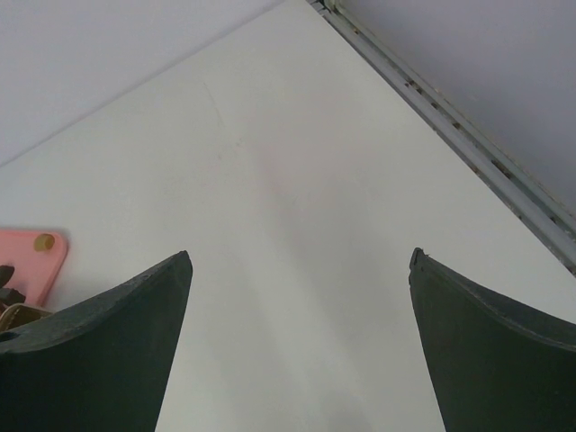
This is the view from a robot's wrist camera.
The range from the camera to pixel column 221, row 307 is 428 mm.
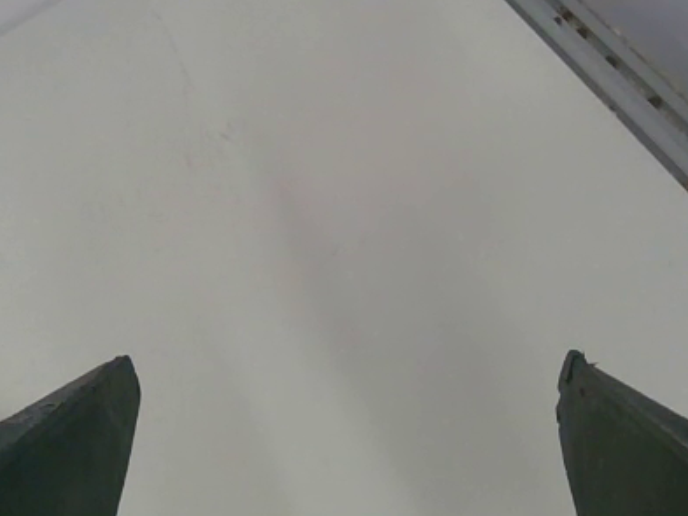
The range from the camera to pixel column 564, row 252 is 416 mm.
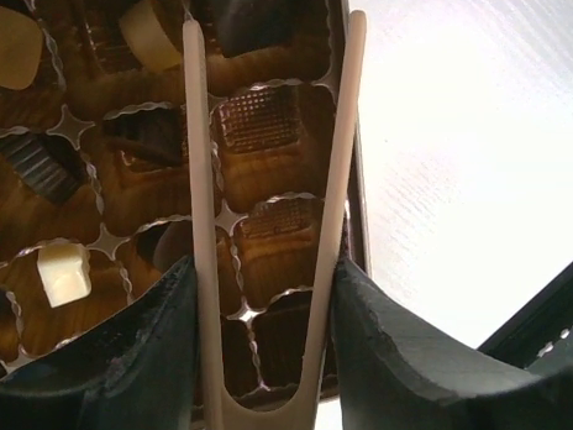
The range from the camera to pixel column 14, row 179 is 196 mm.
